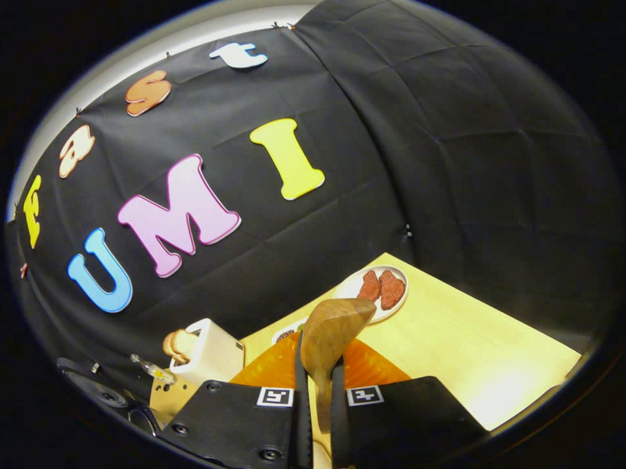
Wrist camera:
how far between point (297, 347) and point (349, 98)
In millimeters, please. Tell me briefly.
It's about 900 millimeters.
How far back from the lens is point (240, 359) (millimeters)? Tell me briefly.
Its depth is about 449 millimeters.
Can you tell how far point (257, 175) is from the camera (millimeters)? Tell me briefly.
About 608 millimeters.
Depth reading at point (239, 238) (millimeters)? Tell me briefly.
The depth is 616 millimeters.
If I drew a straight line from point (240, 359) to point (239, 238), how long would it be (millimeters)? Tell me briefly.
Estimated: 410 millimeters.
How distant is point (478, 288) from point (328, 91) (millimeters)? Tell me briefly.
I get 1130 millimeters.
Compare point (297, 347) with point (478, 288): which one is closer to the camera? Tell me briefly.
Point (297, 347) is closer.
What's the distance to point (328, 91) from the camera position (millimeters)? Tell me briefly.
I'd say 630 millimeters.
